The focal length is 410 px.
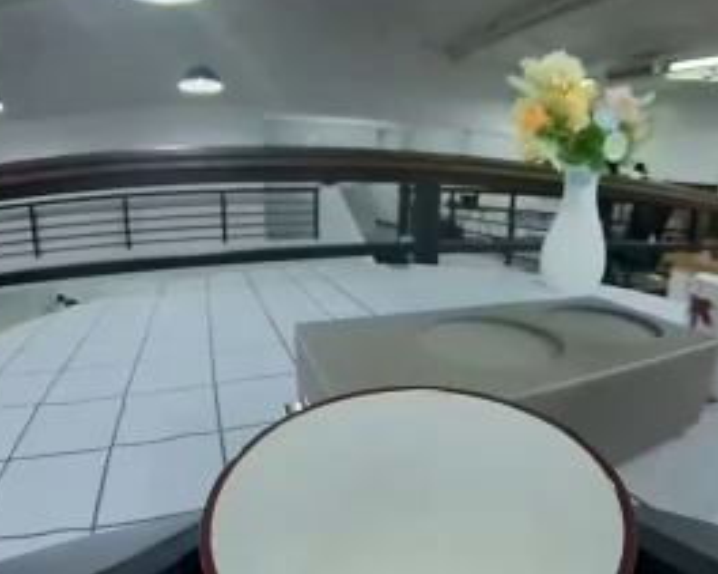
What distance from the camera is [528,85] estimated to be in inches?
20.19

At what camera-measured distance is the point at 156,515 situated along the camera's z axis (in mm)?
166

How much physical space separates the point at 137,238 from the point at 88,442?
582.9cm

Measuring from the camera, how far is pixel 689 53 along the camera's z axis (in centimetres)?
389.3

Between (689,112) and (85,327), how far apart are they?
6680mm

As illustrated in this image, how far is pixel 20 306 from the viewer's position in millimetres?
4648

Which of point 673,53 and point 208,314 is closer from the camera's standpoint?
point 208,314

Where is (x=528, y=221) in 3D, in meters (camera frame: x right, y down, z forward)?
(1.980, -0.788, 4.565)

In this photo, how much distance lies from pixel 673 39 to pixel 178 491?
247.28 inches

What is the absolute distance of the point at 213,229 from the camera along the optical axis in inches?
216.94

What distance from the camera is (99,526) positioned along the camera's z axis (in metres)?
0.155

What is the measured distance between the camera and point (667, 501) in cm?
15.7

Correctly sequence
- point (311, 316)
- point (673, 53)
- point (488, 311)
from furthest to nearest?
point (673, 53) → point (311, 316) → point (488, 311)

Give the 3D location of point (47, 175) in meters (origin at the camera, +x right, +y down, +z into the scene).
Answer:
(-0.622, -0.226, 0.724)

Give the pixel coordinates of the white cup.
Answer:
[417, 542]

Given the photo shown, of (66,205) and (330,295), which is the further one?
(66,205)

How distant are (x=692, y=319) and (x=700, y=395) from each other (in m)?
0.093

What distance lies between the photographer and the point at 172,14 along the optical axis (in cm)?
412.1
